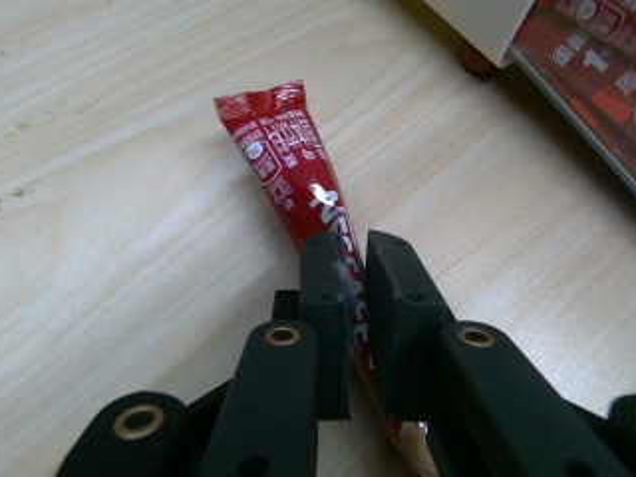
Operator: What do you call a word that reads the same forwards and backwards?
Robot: A palindrome
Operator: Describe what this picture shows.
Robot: A black gripper is positioned around a slim red packet on a light wood-grain surface, with part of a box holding more red packaging in the top right corner.
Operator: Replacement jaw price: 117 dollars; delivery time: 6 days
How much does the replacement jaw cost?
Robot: The replacement jaw costs 117 dollars.
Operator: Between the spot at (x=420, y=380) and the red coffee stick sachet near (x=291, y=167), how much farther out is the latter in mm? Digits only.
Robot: 21
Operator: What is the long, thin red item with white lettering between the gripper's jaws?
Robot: It is a Nescafé stick packet.
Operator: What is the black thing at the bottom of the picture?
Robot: A robot gripper
